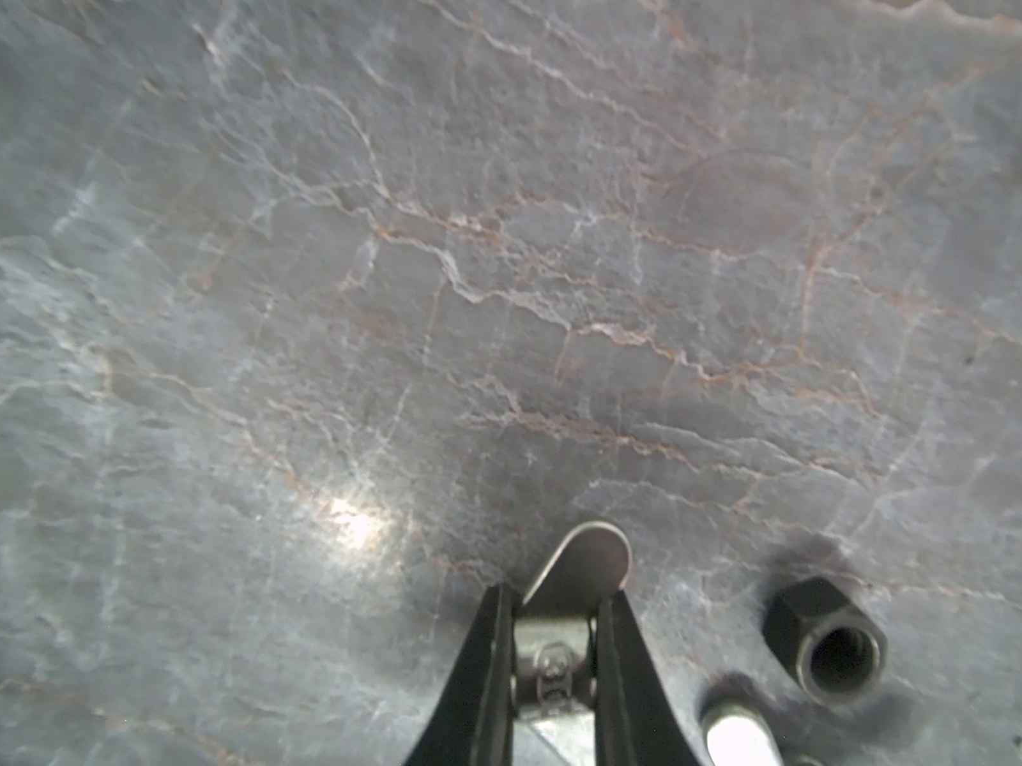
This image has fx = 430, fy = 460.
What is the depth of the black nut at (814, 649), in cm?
9.1
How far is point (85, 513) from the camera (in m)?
0.090
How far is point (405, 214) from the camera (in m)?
0.088
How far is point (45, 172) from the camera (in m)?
0.083
